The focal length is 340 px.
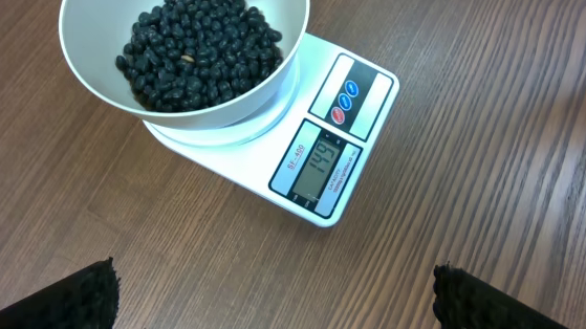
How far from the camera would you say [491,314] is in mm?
76

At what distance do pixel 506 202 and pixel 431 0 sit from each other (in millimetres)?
216

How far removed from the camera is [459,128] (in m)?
0.313

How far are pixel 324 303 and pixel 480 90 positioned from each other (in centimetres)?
24.2

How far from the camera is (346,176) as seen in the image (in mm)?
280

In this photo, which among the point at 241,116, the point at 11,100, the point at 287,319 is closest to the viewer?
the point at 241,116

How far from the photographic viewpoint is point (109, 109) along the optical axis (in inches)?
12.33

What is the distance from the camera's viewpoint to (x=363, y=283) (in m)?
0.272

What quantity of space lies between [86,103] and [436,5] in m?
0.362

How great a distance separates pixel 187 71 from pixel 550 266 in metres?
0.329

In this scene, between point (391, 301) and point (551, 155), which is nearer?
point (391, 301)

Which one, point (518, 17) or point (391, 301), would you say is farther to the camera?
point (518, 17)

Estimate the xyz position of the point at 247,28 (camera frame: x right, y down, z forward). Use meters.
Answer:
(-0.038, -0.113, 0.280)

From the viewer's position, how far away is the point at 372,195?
293 mm

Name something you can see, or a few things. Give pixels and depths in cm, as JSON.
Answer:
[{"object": "display", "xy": [317, 169], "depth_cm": 27.8}, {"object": "scale", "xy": [261, 177], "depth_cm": 27.2}]

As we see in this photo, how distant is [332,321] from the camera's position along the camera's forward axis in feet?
0.864

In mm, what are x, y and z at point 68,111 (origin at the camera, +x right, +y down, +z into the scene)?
(-212, -50, 312)

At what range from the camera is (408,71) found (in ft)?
1.077
